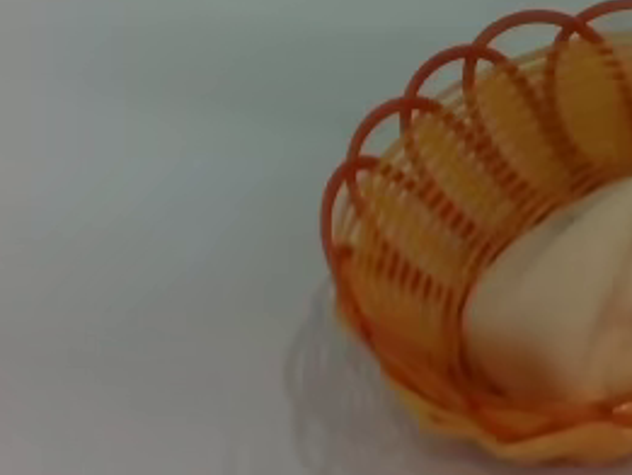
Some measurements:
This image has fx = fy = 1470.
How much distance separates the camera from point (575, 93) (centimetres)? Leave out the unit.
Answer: 39.1
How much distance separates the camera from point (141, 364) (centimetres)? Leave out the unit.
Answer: 35.6
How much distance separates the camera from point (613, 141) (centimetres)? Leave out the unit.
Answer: 39.1
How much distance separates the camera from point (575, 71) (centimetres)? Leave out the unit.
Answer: 39.0
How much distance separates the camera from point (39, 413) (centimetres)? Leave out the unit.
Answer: 34.5
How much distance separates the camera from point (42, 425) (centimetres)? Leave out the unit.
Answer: 34.2
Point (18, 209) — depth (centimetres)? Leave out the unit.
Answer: 41.4
